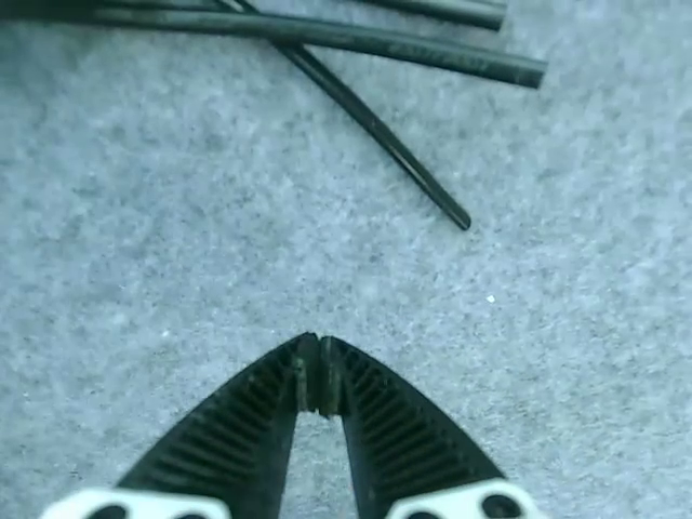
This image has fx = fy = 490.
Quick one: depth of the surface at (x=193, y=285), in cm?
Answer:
14.8 centimeters or so.
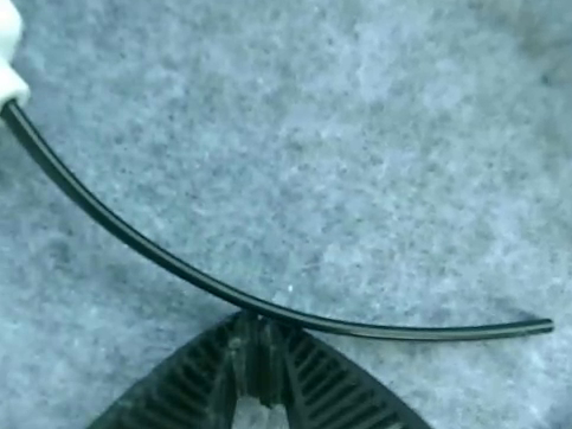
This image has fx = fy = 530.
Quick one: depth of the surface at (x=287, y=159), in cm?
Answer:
12.6 centimeters or so.
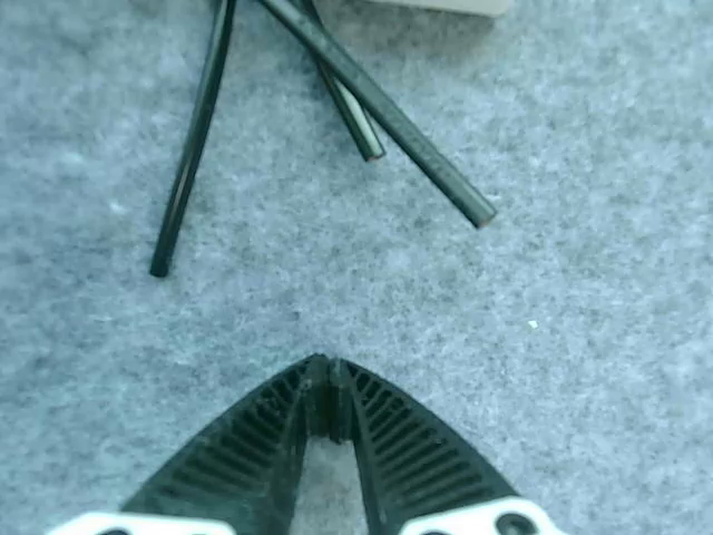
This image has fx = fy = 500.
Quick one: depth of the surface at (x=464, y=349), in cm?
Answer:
12.6 centimeters or so.
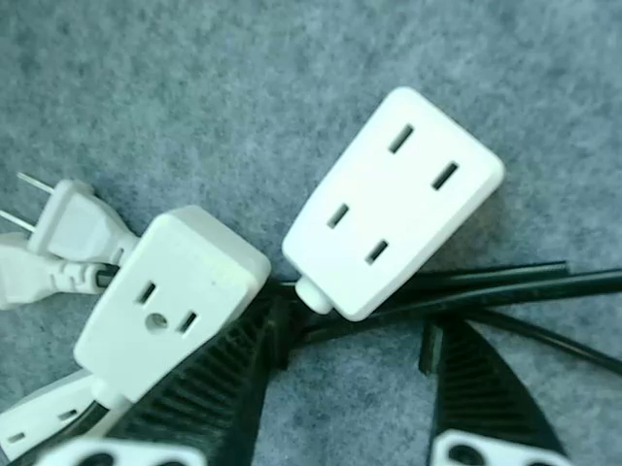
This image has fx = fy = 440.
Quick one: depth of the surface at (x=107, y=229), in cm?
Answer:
16.9 centimeters or so.
